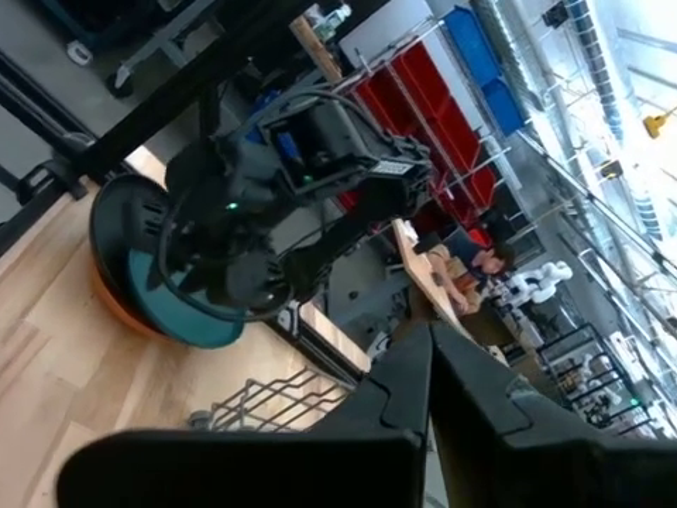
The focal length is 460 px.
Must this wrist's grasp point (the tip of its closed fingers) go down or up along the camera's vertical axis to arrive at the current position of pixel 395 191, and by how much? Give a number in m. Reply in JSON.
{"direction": "up", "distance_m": 0.104}

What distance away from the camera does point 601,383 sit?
4513 millimetres

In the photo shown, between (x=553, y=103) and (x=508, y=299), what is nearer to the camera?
(x=508, y=299)

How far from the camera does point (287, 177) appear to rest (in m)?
0.401

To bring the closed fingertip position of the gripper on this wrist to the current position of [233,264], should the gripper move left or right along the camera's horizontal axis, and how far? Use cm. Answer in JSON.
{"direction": "left", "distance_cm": 12.1}

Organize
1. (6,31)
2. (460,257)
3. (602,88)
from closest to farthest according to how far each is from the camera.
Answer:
(6,31)
(460,257)
(602,88)

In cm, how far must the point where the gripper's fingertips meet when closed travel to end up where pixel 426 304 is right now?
285.7

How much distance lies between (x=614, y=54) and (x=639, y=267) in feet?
7.793

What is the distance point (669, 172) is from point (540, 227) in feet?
4.697

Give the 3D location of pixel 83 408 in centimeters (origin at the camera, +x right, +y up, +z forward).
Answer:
(-26.0, -15.9, 49.3)

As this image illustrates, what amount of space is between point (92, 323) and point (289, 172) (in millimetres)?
327

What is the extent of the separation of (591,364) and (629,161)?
220.1cm

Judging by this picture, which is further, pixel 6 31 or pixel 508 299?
pixel 508 299

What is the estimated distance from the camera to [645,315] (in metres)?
4.872

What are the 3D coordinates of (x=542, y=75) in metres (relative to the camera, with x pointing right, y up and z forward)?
(2.092, 1.833, 4.492)

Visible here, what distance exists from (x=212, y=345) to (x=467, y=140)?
3.486 m

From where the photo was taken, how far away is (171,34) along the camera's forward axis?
7.547 feet

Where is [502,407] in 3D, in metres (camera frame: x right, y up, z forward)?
(0.023, -0.022, 0.063)

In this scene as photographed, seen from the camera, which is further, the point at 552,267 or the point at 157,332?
the point at 552,267

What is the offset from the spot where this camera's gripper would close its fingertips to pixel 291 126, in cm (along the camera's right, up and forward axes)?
(-6.2, 13.3, 30.5)

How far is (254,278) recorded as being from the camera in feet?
1.533

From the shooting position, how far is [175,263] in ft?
1.511

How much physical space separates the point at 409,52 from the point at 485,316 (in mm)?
2058

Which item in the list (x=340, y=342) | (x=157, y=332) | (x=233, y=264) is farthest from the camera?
(x=340, y=342)

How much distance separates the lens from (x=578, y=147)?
4.679 m

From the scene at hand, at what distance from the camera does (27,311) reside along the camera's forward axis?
19.87 inches

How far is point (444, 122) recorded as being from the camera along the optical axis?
3.632 meters
